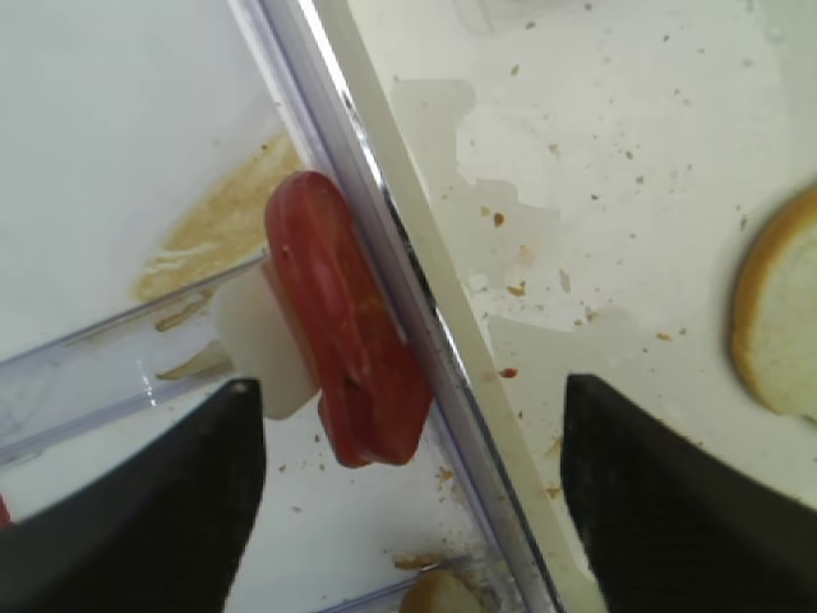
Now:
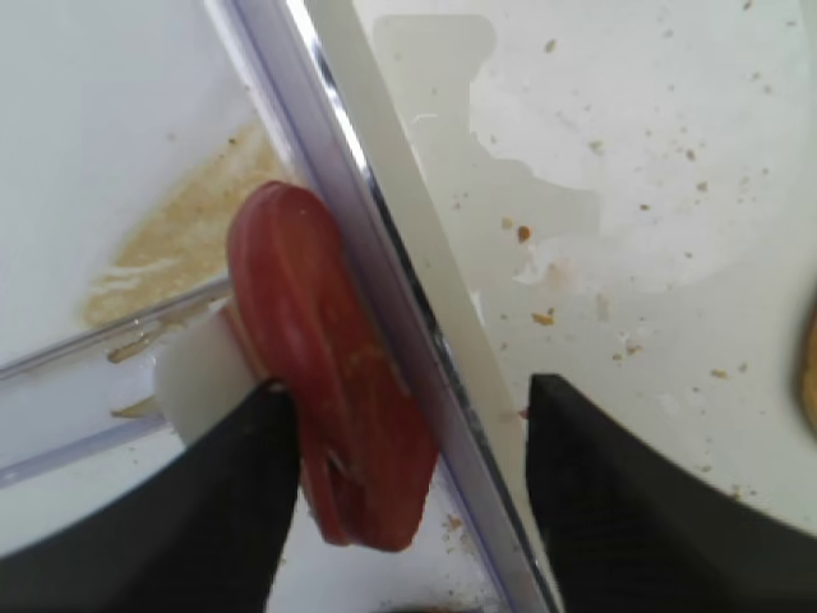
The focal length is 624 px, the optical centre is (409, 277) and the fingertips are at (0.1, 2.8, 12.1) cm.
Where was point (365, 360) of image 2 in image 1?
[371, 309]
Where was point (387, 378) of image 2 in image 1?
[388, 326]
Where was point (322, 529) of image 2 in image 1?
[337, 452]
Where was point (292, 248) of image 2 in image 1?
[318, 213]
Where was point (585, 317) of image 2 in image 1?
[551, 288]
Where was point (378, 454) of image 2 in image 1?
[384, 380]
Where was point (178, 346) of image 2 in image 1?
[231, 292]
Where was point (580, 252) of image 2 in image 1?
[544, 234]
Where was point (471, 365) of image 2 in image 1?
[458, 329]
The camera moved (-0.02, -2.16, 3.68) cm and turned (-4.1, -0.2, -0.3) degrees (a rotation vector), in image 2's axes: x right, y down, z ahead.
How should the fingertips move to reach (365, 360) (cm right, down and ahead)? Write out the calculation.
Match in image 1: (371, 309)
Lens distortion: small
With the camera's turn undone = (371, 309) rotated by (4.1, 0.2, 0.3) degrees = (373, 264)
Disparity in y = 264 - 360 = -96 px
Pixels from centre = 264 - 277 = -13 px
Depth = (focal length × move down - pixels from centre × move ahead) / disparity = (624 × (-2.16) - (-13) × 3.68) / (-96) = (-1347.84 - (-47.84)) / (-96) = -1300 / (-96) = 13.5 cm
Right of the camera = (x - centre x) × depth / focal length = (365 - 409) × 13.5 / 624 = -1.0 cm
Down from the camera = (y - centre y) × depth / focal length = (360 - 277) × 13.5 / 624 = 1.8 cm
Offset = (right, down, depth) - fingertips = (-1.0, 1.8, 13.5) - (0.1, 2.8, 12.1) = (-1.1, -1.0, 1.4) cm
If I closed now, would that point be between the fingertips? no
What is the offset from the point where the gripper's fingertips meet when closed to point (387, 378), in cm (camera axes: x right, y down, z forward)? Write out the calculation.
Match in image 1: (388, 326)
Lens distortion: small
With the camera's turn undone = (388, 326) rotated by (4.1, 0.2, 0.3) degrees = (390, 281)
Disparity in y = 281 - 378 = -97 px
Pixels from centre = 281 - 277 = 4 px
Depth = (focal length × move down - pixels from centre × move ahead) / disparity = (624 × (-2.16) - 4 × 3.68) / (-97) = (-1347.84 - 14.72) / (-97) = -1362.56 / (-97) = 14.0 cm
Right of the camera = (x - centre x) × depth / focal length = (387 - 409) × 14.0 / 624 = -0.5 cm
Down from the camera = (y - centre y) × depth / focal length = (378 - 277) × 14.0 / 624 = 2.3 cm
Offset = (right, down, depth) - fingertips = (-0.5, 2.3, 14.0) - (0.1, 2.8, 12.1) = (-0.6, -0.5, 1.9) cm
If I closed now, would that point be between the fingertips? no
